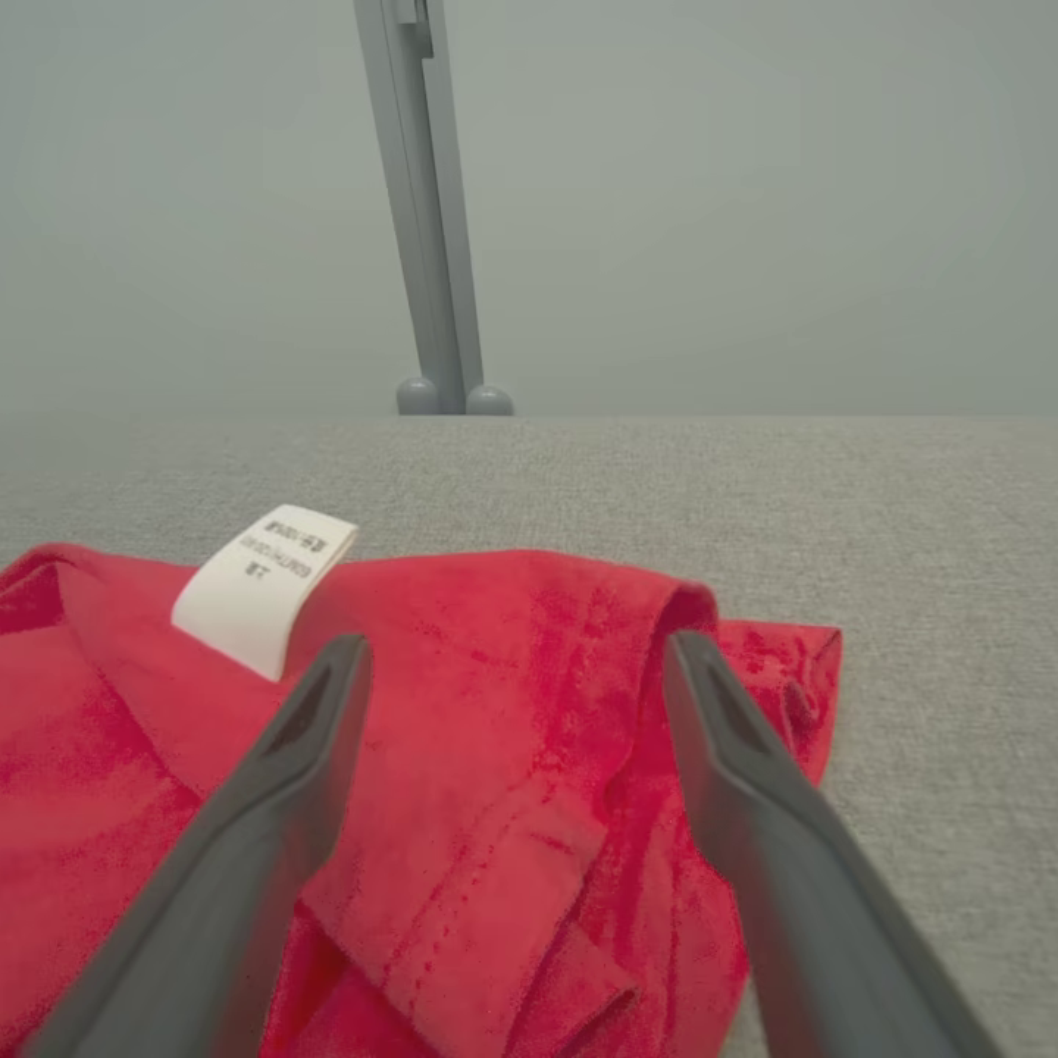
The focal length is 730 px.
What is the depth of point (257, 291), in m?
0.61
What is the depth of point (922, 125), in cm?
44.4
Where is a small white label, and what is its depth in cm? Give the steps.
Position in the image: (247, 589)
Edge pixels: (222, 651), (298, 507)
Apparent size = √((298 - 222)² + (651 - 507)²) = 163 px
Physical size ≈ 2.9 cm
Distance from the camera = focal length × physical size / apparent size = 730 × 2.9 / 163 = 13.0 cm
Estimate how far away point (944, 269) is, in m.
0.50
